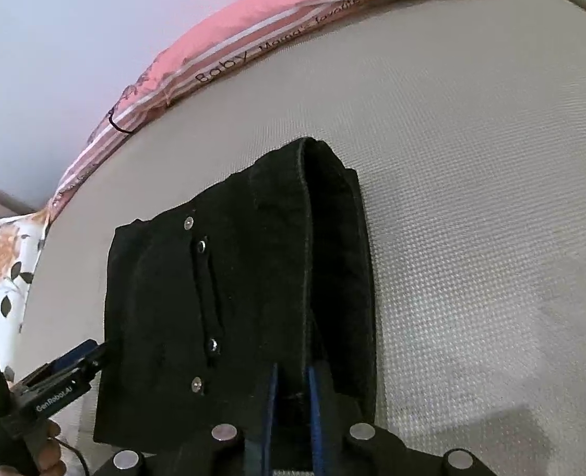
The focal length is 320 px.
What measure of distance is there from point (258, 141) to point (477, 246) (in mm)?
236

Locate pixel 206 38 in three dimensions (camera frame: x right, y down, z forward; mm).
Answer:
(-125, -300, 399)

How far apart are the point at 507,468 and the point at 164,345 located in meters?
0.231

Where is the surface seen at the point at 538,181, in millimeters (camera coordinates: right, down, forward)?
(157, -43, 162)

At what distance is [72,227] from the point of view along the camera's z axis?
54.0cm

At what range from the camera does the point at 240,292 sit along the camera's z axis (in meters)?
0.181

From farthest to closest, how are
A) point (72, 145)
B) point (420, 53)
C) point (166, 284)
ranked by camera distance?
point (72, 145) → point (420, 53) → point (166, 284)

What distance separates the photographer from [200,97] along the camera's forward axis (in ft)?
1.522

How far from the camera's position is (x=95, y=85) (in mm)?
615

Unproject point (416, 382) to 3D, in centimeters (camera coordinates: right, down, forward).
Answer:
(6.5, 7.4, 14.7)

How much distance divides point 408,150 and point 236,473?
0.229 m

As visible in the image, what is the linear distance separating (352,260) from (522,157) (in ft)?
0.467

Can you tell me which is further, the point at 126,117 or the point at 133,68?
the point at 133,68

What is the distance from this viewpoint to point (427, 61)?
26.6 cm

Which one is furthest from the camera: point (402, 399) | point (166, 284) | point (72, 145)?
point (72, 145)

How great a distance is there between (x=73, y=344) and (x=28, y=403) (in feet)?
0.766

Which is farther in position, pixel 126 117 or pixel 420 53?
pixel 126 117

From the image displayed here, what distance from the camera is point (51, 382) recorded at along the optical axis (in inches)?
7.10

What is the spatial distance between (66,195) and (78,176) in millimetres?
81

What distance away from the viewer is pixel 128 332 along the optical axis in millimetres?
239

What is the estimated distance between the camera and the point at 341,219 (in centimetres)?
18.9

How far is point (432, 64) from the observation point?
262mm

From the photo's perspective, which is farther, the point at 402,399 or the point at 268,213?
the point at 268,213
